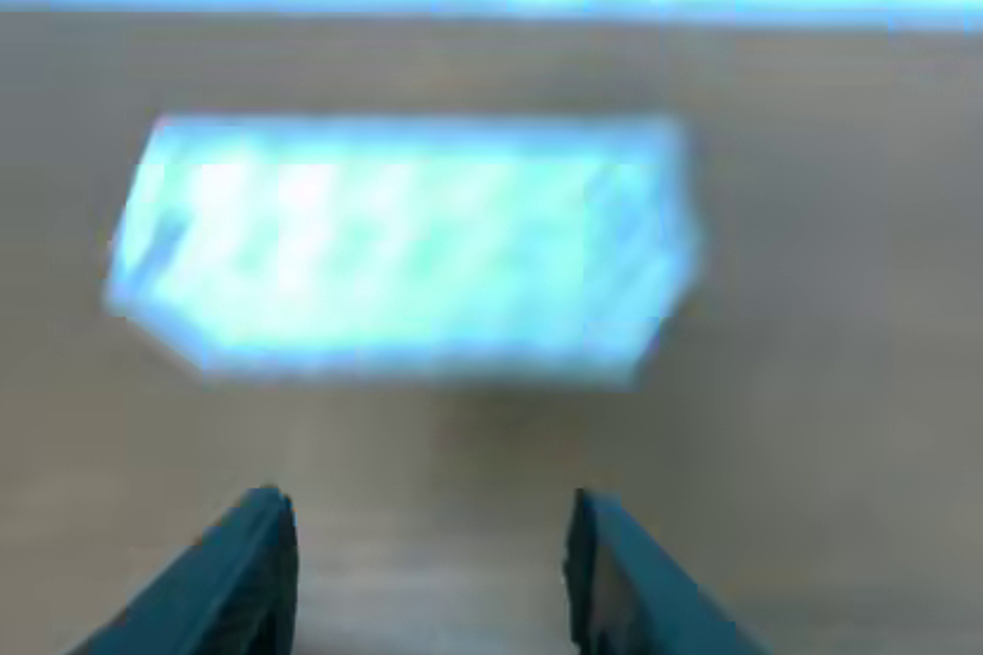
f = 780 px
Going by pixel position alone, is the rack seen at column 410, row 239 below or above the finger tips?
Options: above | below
above
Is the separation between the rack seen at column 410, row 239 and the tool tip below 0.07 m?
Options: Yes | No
No
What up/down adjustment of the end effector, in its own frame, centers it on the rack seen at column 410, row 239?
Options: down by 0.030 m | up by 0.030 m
down by 0.030 m
